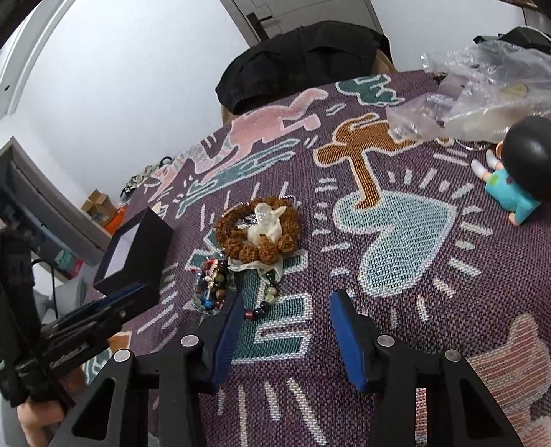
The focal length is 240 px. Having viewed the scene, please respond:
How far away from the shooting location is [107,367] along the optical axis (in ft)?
0.180

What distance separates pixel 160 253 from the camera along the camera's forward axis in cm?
30.4

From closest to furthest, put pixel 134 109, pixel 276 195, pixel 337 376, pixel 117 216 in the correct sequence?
1. pixel 337 376
2. pixel 276 195
3. pixel 134 109
4. pixel 117 216

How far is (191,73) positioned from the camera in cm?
135.1

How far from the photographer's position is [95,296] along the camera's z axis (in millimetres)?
357

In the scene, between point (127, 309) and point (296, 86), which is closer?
point (127, 309)

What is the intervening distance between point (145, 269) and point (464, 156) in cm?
39.7

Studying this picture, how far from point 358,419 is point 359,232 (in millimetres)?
147

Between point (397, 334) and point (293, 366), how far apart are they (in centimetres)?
7.2

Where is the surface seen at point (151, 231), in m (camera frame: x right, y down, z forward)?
(-0.176, 0.010, 0.303)

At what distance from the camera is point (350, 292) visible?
0.533ft

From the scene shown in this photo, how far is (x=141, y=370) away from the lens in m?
0.061

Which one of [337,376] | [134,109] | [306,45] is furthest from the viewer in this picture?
[134,109]

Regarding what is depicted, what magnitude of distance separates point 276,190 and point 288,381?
21.3 centimetres

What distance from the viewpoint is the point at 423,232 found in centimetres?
16.1

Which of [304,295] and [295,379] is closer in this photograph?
[295,379]

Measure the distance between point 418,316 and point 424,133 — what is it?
18.0cm

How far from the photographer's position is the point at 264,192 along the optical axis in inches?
11.71

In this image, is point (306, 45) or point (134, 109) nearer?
point (306, 45)

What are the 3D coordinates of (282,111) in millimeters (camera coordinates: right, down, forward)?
(11, -211, 411)

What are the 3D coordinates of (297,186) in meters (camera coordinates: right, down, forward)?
(0.026, -0.044, 0.273)

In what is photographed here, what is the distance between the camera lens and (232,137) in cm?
45.2

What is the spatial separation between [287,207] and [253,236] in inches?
1.72
